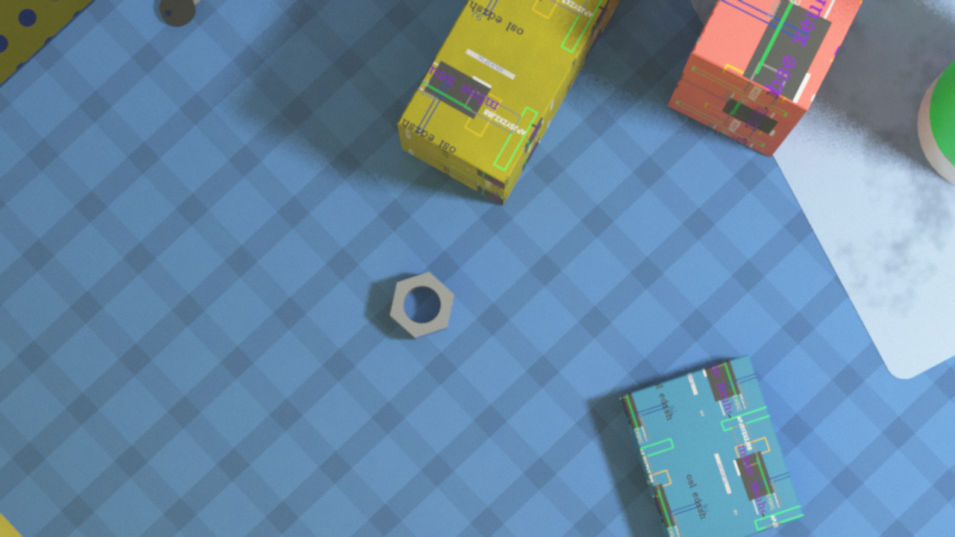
Operator: Work out how far the nut located at (412, 286) is from the camera's viewpoint.
Robot: 149 cm
Operator: From where this photo was taken, how far away is the spot at pixel (876, 19)?
Robot: 152 cm
Operator: Q: distance between the spot at pixel (127, 128) and the box located at (712, 453)?
Robot: 37 cm
Operator: Less than 310 cm between the lens and the box located at (712, 453)?
Robot: Yes
Operator: Along the viewing direction, how far away is the spot at pixel (728, 84)?
Robot: 138 cm
